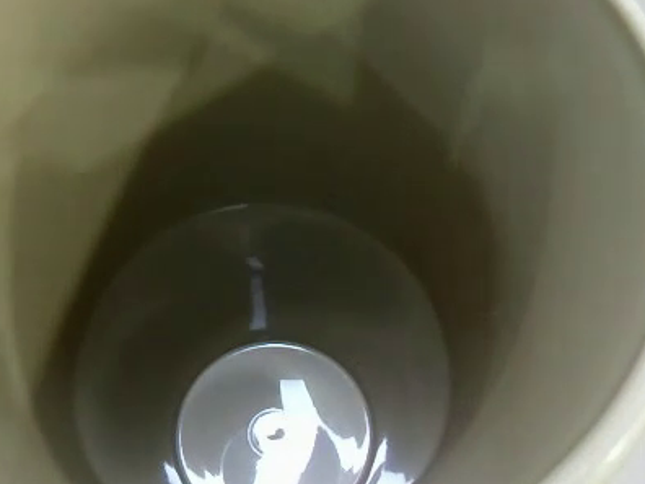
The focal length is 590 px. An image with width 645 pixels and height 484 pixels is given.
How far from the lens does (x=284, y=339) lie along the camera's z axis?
0.570ft

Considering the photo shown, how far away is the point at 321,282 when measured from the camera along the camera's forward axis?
0.572 ft

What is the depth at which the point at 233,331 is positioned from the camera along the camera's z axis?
17.3 centimetres

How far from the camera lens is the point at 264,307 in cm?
17.5

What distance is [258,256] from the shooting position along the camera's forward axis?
0.176 m

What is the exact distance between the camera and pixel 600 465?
0.174 ft

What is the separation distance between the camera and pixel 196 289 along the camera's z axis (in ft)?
0.562

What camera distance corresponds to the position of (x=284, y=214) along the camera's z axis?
17.6 centimetres

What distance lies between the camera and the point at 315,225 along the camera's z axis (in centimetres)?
17.6
